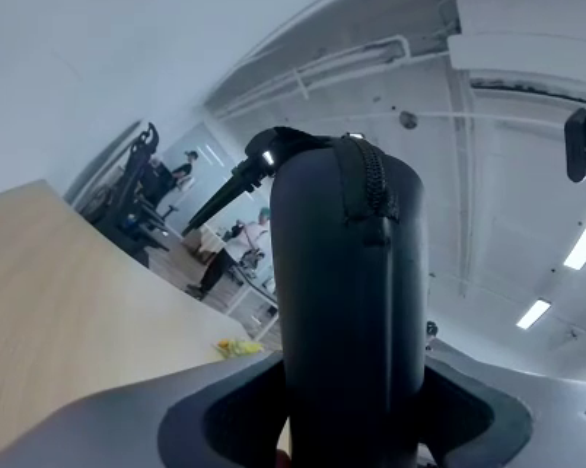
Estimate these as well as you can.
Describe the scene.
A dark, rounded case with a zipper fills the middle of a wide, tilted view, with the gripper at the bottom edge. A light wooden table with a small yellow item on it is to the left. Behind it are people, some dark equipment and a white ceiling with pipes and bright lights.
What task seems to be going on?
A gripper seems to be handling a dark zippered case.
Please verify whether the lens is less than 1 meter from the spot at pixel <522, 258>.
no
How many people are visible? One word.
Two
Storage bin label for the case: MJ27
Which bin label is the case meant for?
The case is meant for the bin labelled MJ27.
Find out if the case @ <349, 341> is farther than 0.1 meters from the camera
no
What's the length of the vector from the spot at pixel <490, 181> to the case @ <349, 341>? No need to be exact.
around 3.1 meters
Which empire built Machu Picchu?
The Inca Empire
